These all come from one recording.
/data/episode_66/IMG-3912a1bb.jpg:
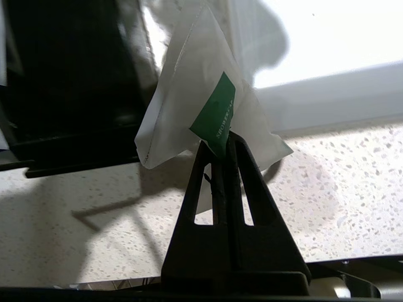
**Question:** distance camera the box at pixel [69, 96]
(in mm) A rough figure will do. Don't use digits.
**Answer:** One hundred seventy-nine millimetres.

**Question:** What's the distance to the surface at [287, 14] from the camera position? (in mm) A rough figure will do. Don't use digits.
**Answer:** One hundred seventy millimetres.

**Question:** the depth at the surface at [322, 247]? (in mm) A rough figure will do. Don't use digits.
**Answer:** Two hundred forty-two millimetres.

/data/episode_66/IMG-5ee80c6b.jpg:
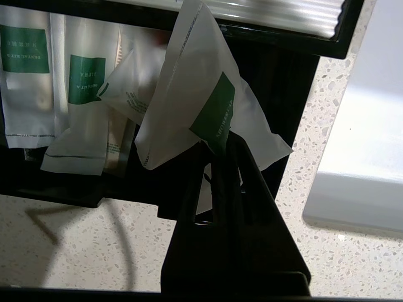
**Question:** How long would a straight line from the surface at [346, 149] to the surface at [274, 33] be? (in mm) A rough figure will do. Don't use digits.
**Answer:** One hundred forty-eight millimetres.

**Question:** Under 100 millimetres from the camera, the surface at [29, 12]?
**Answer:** Nope.

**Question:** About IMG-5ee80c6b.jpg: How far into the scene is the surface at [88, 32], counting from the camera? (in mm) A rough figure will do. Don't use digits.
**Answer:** One hundred sixty-seven millimetres.

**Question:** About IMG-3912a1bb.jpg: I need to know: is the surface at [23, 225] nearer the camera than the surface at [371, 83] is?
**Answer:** Nope.

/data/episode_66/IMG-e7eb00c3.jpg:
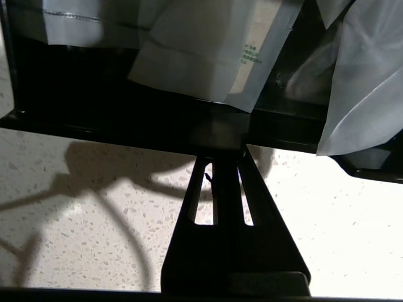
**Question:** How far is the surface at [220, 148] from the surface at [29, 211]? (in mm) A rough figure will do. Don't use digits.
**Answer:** One hundred fifty-one millimetres.

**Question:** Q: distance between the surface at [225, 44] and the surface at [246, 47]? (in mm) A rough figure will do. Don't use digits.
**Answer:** Ten millimetres.

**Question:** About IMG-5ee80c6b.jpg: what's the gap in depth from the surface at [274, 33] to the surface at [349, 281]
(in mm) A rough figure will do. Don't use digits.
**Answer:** One hundred forty-three millimetres.

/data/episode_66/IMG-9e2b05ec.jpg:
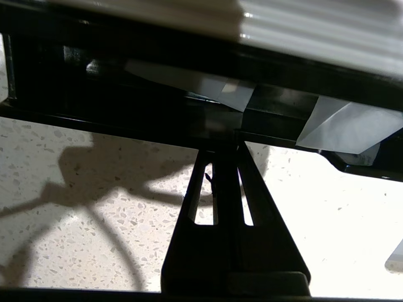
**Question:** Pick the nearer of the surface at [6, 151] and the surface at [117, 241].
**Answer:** The surface at [6, 151].

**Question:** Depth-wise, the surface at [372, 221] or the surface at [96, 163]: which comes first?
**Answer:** The surface at [96, 163].

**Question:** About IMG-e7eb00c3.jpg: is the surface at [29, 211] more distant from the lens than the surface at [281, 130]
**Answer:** Yep.

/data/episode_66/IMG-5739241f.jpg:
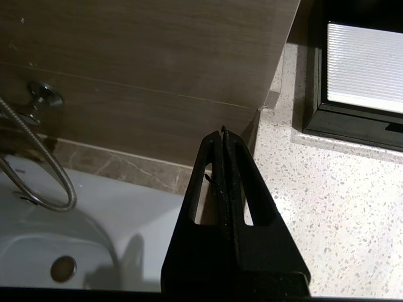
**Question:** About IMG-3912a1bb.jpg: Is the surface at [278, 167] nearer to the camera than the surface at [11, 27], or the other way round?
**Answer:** The surface at [11, 27].

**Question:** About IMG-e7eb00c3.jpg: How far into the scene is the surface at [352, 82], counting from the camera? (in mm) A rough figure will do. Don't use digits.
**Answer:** One hundred twenty-four millimetres.

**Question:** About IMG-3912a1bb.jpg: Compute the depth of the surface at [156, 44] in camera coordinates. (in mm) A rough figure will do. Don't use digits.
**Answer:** One hundred seventy-one millimetres.

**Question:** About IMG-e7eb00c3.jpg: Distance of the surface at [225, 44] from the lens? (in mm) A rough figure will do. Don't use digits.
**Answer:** One hundred twenty-eight millimetres.

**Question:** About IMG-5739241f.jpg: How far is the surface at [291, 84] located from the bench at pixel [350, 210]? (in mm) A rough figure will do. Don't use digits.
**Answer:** Two hundred four millimetres.

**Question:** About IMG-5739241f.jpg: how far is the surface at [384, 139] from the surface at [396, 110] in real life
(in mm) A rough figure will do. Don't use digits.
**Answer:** Fifty millimetres.

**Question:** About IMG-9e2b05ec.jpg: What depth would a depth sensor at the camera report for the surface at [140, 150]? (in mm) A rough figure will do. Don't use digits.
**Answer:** One hundred sixty-six millimetres.

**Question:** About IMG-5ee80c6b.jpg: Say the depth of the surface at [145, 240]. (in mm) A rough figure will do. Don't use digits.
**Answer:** Two hundred sixty-nine millimetres.

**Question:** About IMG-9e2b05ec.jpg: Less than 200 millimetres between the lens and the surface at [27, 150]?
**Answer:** Yep.

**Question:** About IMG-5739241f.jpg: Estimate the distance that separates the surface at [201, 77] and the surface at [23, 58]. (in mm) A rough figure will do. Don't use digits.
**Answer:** Two hundred eighty-three millimetres.

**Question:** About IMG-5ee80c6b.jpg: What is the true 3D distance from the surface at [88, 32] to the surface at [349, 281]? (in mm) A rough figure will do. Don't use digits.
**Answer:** Three hundred twenty-five millimetres.

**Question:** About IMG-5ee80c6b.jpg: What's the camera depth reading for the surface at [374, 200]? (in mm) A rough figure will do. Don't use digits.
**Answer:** Two hundred fifty-three millimetres.

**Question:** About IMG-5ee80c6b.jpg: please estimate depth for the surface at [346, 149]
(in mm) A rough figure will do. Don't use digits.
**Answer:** Two hundred thirty-nine millimetres.

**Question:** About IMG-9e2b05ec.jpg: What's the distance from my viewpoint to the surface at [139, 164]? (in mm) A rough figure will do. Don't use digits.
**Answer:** One hundred seventy-one millimetres.

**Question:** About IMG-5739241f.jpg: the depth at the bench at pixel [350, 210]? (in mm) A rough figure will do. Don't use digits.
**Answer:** Three hundred thirty-one millimetres.

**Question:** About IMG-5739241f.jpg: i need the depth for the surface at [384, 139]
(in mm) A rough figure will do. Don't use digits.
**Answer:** Three hundred fifty-five millimetres.

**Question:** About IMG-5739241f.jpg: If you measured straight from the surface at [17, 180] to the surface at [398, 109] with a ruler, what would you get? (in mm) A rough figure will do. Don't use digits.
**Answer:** Six hundred fifty-five millimetres.

